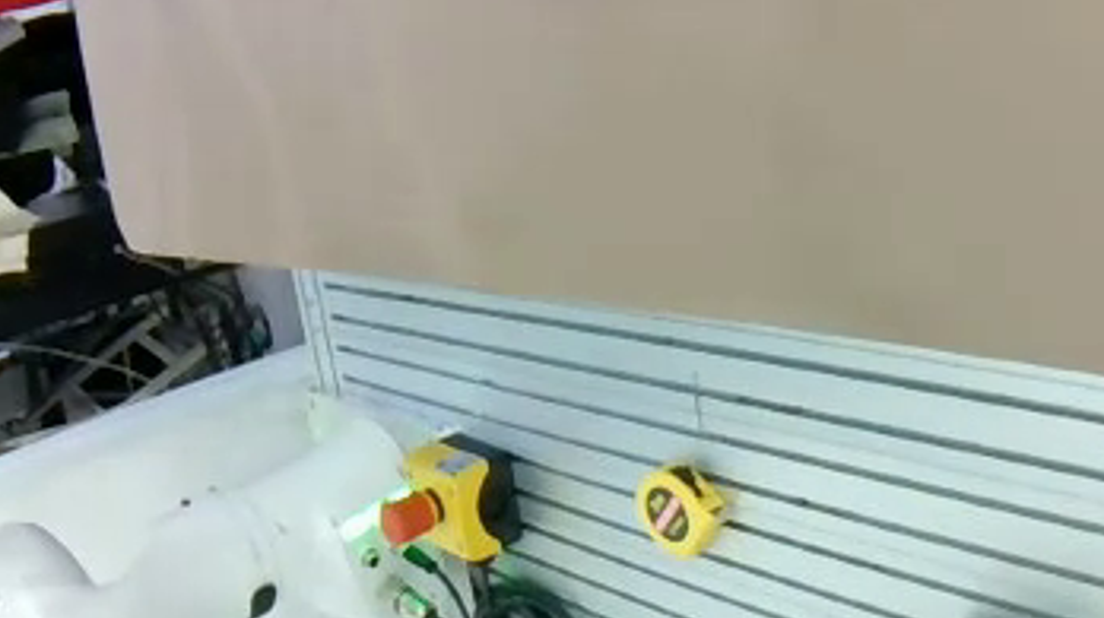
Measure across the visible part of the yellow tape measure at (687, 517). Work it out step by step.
Real size ~ 5.9 cm
Edges: (647, 477), (710, 540)
Size in pixels = sqrt((710 - 647)**2 + (540 - 477)**2) = 89 px
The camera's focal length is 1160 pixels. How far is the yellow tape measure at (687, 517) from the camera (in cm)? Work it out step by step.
Depth = focal length * real size / size in pixels = 1160 * 5.9 / 89 = 76.9 cm
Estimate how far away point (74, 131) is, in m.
1.651
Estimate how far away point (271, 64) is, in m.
0.690
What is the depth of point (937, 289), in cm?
41.8
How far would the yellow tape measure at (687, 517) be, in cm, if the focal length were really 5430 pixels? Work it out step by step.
Depth = focal length * real size / size in pixels = 5430 * 5.9 / 89 = 360.0 cm
